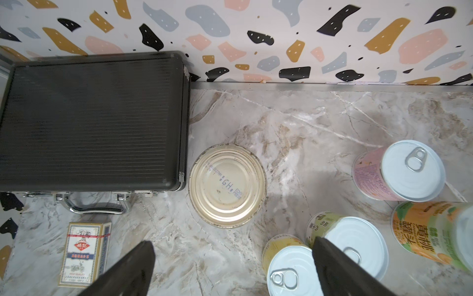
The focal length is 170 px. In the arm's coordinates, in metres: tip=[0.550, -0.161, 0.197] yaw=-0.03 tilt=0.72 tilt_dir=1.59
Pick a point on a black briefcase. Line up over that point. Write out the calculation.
Black briefcase: at (94, 124)
Going straight down, the gripper lands at: (237, 226)
Gap right in the image ≈ -0.218 m
Gap up in the image ≈ 0.128 m
Image right, in the arm's axes = (cos(yaw), sin(yaw)) = (cos(-0.03), sin(-0.03)) = (1.000, -0.030)
Image up, in the arm's axes = (-sin(yaw), cos(yaw)) = (0.030, 1.000)
Move = gap right * image right + gap up * image up = -0.218 * (1.000, -0.030) + 0.128 * (0.030, 1.000) = (-0.214, 0.135) m
Goal = tip + move = (0.550, -0.161) + (-0.214, 0.135) = (0.336, -0.026) m
Length of the move = sqrt((-0.214)^2 + 0.135^2) = 0.253 m
Lined up already (within 0.02 m)? 0.253 >= 0.02, so no
